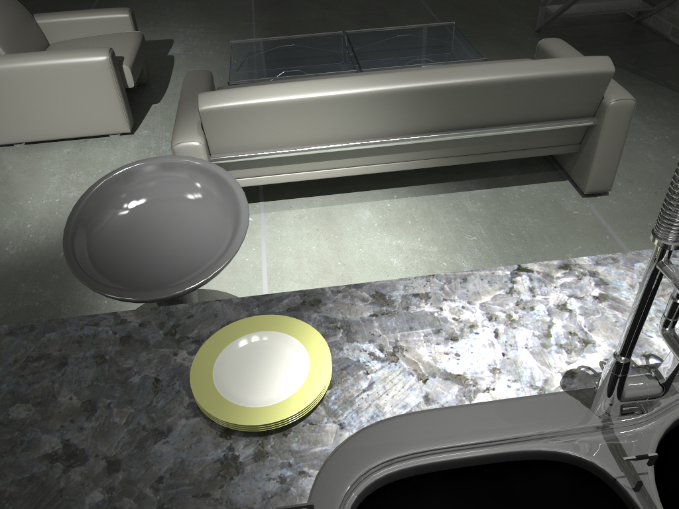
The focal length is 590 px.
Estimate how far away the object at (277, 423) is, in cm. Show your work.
Endpoints: (199, 407), (329, 383)
Actual span ≈ 20.7 cm
Apparent span = sqrt((329 - 199)^2 + (407 - 383)^2) = 132 px
Distance = focal length * actual span / apparent span = 590 * 20.7 / 132 = 92.5 cm
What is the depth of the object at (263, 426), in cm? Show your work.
Endpoints: (198, 406), (330, 381)
Actual span ≈ 20.8 cm
Apparent span = sqrt((330 - 198)^2 + (406 - 381)^2) = 134 px
Distance = focal length * actual span / apparent span = 590 * 20.8 / 134 = 91.6 cm
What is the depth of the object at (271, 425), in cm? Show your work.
Endpoints: (198, 407), (329, 383)
Actual span ≈ 20.6 cm
Apparent span = sqrt((329 - 198)^2 + (407 - 383)^2) = 133 px
Distance = focal length * actual span / apparent span = 590 * 20.6 / 133 = 91.4 cm
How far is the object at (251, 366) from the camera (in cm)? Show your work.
Endpoints: (190, 372), (332, 372)
Actual span ≈ 21.9 cm
Apparent span = 332 - 190 = 142 px
Distance = focal length * actual span / apparent span = 590 * 21.9 / 142 = 91.0 cm
